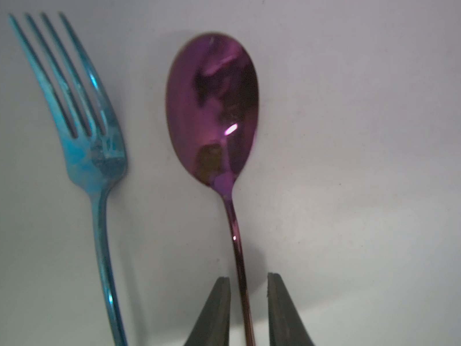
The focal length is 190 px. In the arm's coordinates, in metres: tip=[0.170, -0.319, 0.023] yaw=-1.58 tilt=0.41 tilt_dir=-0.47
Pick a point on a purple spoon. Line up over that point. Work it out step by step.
Purple spoon: at (212, 110)
Spot straight below the gripper: (235, 281)
Gap right in the image ≈ -0.011 m
Gap up in the image ≈ 0.074 m
Image right, in the arm's axes = (cos(yaw), sin(yaw)) = (cos(-1.58), sin(-1.58)) = (-0.009, -1.000)
Image up, in the arm's axes = (-sin(yaw), cos(yaw)) = (1.000, -0.009)
Move = gap right × image right + gap up × image up = -0.011 × (-0.009, -1.000) + 0.074 × (1.000, -0.009) = (0.074, 0.010) m
Goal = tip + move = (0.170, -0.319) + (0.074, 0.010) = (0.244, -0.309) m
Distance to move = √(0.074² + 0.010²) = 0.075 m
Lined up before moving (within 0.02 m)? 0.075 ≥ 0.02, so no
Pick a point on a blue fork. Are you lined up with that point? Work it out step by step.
Blue fork: at (83, 120)
Spot straight below the gripper: (235, 281)
Gap right in the image ≈ -0.059 m
Gap up in the image ≈ 0.071 m
Image right, in the arm's axes = (cos(yaw), sin(yaw)) = (cos(-1.58), sin(-1.58)) = (-0.009, -1.000)
Image up, in the arm's axes = (-sin(yaw), cos(yaw)) = (1.000, -0.009)
Move = gap right × image right + gap up × image up = -0.059 × (-0.009, -1.000) + 0.071 × (1.000, -0.009) = (0.072, 0.058) m
Goal = tip + move = (0.170, -0.319) + (0.072, 0.058) = (0.242, -0.261) m
Distance to move = √(0.072² + 0.058²) = 0.092 m
Lined up (within 0.02 m)? 0.092 ≥ 0.02, so no
